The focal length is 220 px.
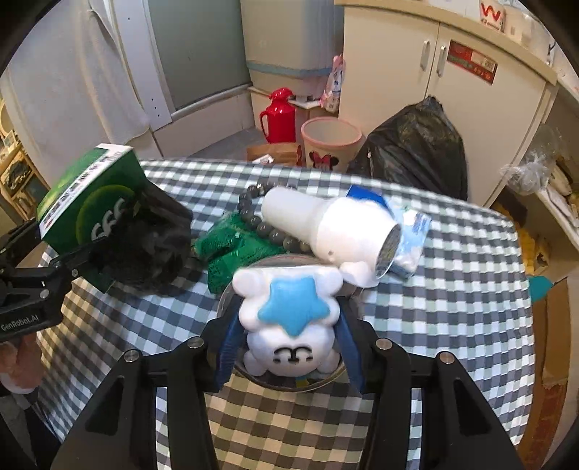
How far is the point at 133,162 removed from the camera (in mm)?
101

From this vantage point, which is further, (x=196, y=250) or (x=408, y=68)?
(x=408, y=68)

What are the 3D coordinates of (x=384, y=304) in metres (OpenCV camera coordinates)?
(0.067, 0.044, 0.143)

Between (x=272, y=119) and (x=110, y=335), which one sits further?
(x=272, y=119)

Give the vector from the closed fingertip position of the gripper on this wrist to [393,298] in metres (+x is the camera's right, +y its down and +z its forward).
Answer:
(0.073, 0.003, 0.016)

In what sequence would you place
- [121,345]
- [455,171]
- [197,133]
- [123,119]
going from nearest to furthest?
1. [121,345]
2. [455,171]
3. [123,119]
4. [197,133]

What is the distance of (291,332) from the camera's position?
9.3cm

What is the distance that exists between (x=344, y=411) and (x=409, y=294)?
94 mm

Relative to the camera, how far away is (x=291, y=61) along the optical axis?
2.225 feet

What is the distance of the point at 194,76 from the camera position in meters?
0.819

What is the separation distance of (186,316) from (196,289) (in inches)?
0.85

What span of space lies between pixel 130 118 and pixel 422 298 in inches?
45.54

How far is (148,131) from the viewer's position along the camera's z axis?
840 millimetres

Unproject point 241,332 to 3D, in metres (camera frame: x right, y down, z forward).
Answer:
(-0.023, 0.043, 0.100)

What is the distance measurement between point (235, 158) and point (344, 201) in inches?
42.72

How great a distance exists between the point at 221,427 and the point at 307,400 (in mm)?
58

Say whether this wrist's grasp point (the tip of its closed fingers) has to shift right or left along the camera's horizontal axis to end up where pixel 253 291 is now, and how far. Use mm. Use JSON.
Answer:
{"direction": "left", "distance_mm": 18}

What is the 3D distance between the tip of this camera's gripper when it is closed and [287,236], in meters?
0.052

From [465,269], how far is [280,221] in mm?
162

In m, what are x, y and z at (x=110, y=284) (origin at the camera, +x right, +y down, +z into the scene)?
(-0.148, 0.035, 0.139)

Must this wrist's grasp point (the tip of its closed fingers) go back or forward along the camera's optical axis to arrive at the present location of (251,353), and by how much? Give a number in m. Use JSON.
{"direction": "back", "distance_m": 0.028}

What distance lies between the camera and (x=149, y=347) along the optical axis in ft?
0.411

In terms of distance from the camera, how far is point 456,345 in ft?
0.381

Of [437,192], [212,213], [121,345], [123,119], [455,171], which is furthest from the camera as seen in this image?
[123,119]

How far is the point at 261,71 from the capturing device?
831 mm

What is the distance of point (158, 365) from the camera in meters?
0.066

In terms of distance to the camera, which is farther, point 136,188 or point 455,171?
point 455,171
